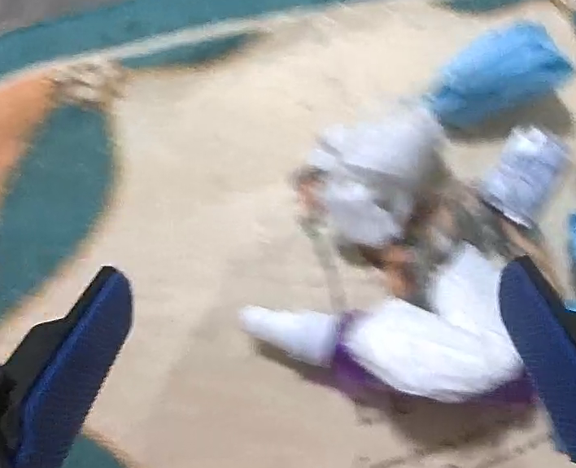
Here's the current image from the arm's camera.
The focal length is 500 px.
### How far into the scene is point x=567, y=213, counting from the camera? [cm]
23.7 centimetres

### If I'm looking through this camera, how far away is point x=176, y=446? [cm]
20.4 centimetres

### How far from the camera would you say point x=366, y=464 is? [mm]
201 millimetres

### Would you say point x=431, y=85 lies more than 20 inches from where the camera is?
no

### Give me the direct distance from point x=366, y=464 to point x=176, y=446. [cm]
8.1 centimetres

